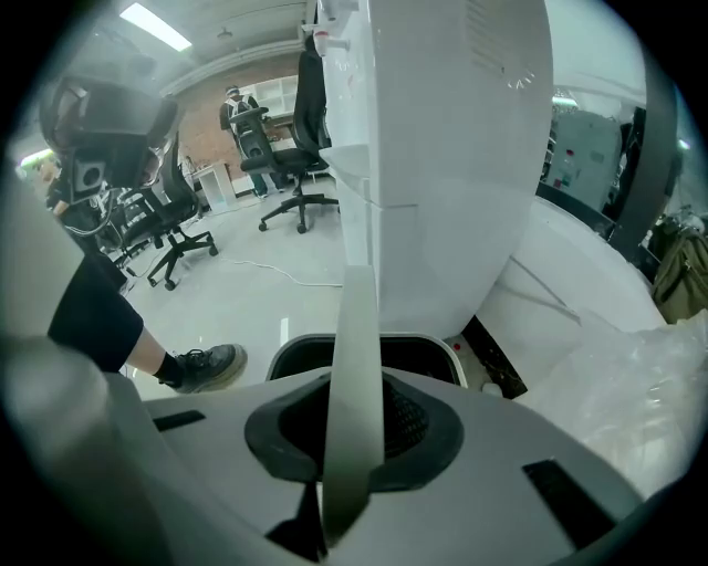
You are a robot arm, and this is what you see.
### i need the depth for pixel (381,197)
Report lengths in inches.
About 5.7 in.

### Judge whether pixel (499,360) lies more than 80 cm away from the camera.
No.

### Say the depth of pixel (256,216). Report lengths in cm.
About 143.9 cm.

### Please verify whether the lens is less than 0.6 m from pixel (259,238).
No.

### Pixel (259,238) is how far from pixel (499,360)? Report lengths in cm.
About 139.1 cm.

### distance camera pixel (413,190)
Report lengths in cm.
About 14.4 cm.

